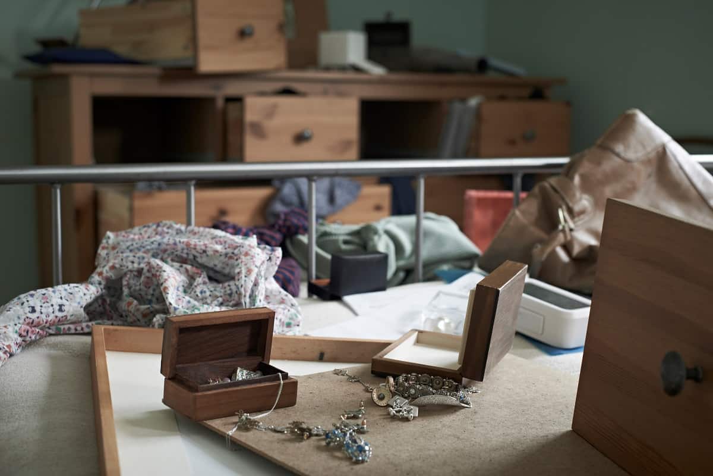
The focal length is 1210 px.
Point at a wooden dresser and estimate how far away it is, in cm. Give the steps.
Location: (264, 133)
Endpoints: (38, 154), (568, 112)
Apparent size = sqrt((568 - 38)^2 + (154 - 112)^2) = 532 px
Physical size ≈ 153.4 cm
Depth = focal length * physical size / apparent size = 1210 * 153.4 / 532 = 348.9 cm
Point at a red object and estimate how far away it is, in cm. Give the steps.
Location: (485, 214)
Endpoints: (470, 240), (500, 190)
Apparent size = sqrt((500 - 470)^2 + (240 - 190)^2) = 58 px
Physical size ≈ 12.5 cm
Depth = focal length * physical size / apparent size = 1210 * 12.5 / 58 = 260.8 cm
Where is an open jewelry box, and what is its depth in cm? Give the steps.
Location: (474, 338)
Endpoints: (382, 375), (524, 285)
Apparent size = sqrt((524 - 382)^2 + (375 - 285)^2) = 168 px
Physical size ≈ 23.1 cm
Depth = focal length * physical size / apparent size = 1210 * 23.1 / 168 = 166.4 cm
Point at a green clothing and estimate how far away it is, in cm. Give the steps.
Location: (391, 244)
Endpoints: (286, 243), (477, 247)
Apparent size = sqrt((477 - 286)^2 + (247 - 243)^2) = 191 px
Physical size ≈ 37.9 cm
Depth = focal length * physical size / apparent size = 1210 * 37.9 / 191 = 240.1 cm
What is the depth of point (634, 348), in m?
1.497
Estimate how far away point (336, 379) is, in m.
1.674
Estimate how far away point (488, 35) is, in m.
4.522
